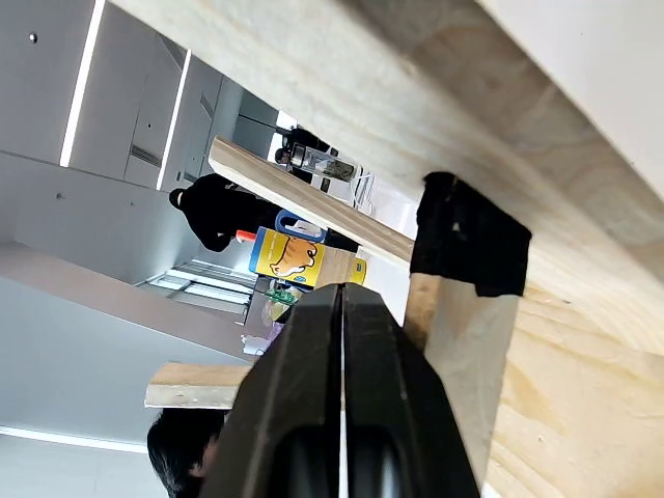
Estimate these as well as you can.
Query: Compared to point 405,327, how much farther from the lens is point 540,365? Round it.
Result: 10 centimetres
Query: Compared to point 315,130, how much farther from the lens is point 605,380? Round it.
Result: 6 centimetres
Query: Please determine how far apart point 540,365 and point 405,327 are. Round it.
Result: 15 centimetres
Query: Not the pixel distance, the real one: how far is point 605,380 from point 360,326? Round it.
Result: 14 centimetres
